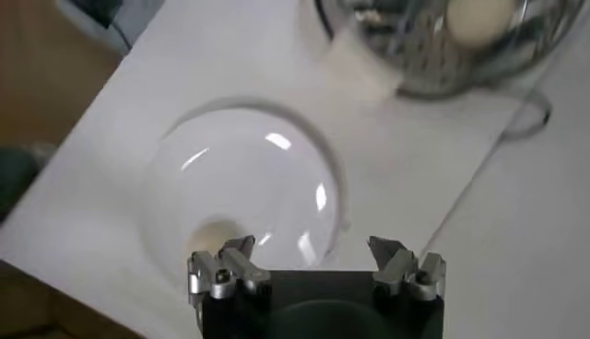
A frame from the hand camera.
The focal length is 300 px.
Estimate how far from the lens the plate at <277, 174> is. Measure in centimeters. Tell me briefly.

The estimated depth of the plate at <277, 174> from the camera is 48.2 centimeters.

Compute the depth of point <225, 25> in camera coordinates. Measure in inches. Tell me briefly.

The distance from the camera to point <225, 25> is 18.1 inches.

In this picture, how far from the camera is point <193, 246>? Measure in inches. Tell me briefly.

Point <193, 246> sits 18.7 inches from the camera.

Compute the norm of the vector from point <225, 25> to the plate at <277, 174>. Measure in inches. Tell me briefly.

The plate at <277, 174> lies at a distance from point <225, 25> of about 9.6 inches.

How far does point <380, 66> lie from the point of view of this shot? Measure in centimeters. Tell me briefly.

The range from the camera to point <380, 66> is 42.5 centimeters.

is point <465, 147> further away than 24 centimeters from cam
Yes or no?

Yes.

